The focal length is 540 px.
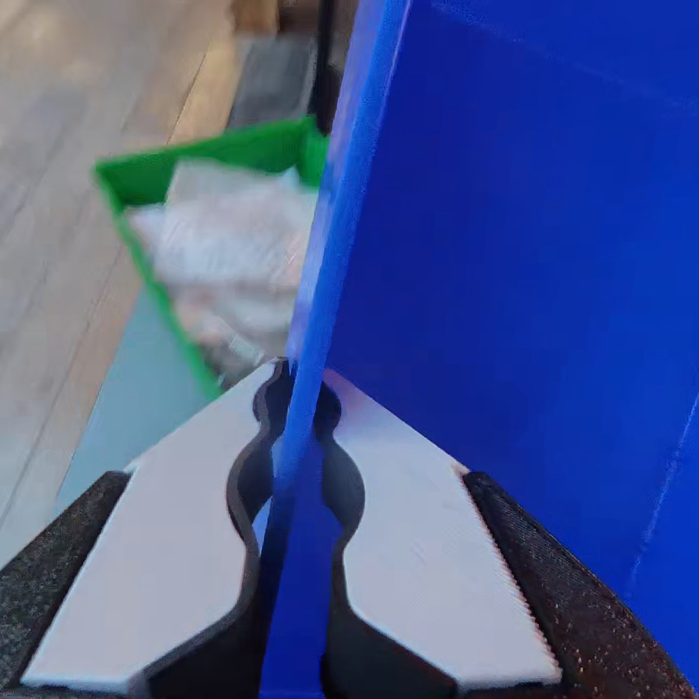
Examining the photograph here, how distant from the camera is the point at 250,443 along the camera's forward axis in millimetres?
99

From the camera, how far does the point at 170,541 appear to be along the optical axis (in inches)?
3.01

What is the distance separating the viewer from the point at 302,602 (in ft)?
0.632

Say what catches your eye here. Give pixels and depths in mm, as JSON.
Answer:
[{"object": "large blue plastic bin", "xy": [643, 267], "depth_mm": 224}]

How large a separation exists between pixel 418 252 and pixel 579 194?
0.064 m

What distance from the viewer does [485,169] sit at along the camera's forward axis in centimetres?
20.5

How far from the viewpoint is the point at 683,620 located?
0.224 meters

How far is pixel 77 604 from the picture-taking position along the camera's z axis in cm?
6.5

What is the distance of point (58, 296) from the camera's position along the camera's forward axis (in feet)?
4.541

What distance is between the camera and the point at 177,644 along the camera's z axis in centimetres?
6.1

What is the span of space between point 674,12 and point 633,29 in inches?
0.43

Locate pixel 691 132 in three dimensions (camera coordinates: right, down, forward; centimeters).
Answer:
(12.2, -7.6, 22.4)

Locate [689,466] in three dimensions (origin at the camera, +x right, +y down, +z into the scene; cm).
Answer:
(14.0, 5.2, 23.6)
